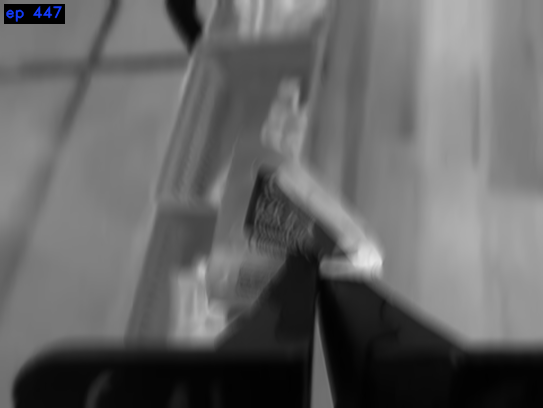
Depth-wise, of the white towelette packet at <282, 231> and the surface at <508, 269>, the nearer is the white towelette packet at <282, 231>.
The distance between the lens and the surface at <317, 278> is 8.7 centimeters.
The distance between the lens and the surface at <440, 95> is 29.0 centimeters.
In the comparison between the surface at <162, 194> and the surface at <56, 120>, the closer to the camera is the surface at <162, 194>.
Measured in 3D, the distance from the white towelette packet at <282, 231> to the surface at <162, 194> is 19.4 centimeters.
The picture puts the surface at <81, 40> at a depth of 191.0 centimeters.
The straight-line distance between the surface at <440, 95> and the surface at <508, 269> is 14.4 centimeters.
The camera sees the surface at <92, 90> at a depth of 174.6 centimeters.
